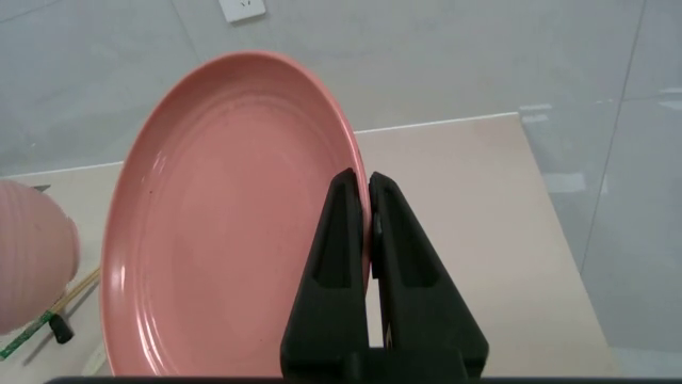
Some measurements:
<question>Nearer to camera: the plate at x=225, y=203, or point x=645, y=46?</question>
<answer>plate at x=225, y=203</answer>
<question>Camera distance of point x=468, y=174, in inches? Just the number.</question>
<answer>20.9</answer>
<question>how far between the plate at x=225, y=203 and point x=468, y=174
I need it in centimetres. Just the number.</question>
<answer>44.3</answer>
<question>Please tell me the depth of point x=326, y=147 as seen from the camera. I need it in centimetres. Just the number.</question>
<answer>13.8</answer>
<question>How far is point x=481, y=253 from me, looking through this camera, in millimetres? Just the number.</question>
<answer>408</answer>
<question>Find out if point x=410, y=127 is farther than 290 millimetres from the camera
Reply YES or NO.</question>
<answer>YES</answer>
